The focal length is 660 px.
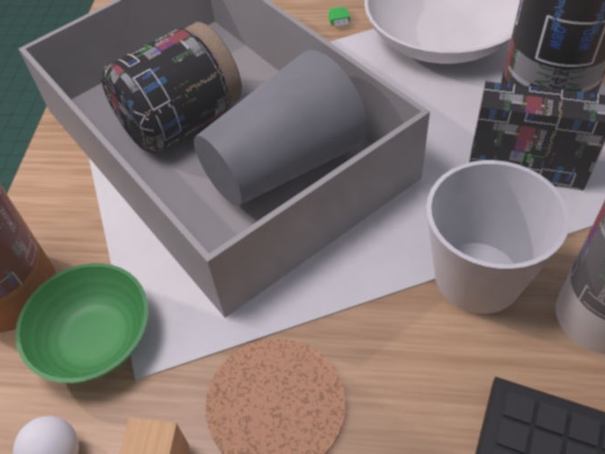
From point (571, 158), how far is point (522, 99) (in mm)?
60

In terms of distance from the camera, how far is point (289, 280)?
49.8 centimetres

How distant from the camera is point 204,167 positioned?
526 mm

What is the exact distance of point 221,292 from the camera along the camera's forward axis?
0.46 m

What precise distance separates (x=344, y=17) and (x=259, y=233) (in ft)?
1.08

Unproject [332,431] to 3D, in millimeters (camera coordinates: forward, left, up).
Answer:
(427, -19, -132)

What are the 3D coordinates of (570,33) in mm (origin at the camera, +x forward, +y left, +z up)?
(482, -190, 137)

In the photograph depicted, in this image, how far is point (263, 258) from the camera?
18.32 inches

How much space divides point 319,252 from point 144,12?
0.994ft

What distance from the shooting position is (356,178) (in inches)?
18.95

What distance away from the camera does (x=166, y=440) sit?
0.39 m

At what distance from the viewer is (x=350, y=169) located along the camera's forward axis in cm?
46.8

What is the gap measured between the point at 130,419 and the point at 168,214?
0.14 m

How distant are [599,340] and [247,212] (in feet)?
0.89

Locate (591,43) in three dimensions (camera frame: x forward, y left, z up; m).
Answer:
(0.487, -0.207, 0.132)

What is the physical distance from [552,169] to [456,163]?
7.5cm

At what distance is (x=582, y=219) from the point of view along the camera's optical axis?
1.695 ft

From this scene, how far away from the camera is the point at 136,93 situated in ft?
1.70
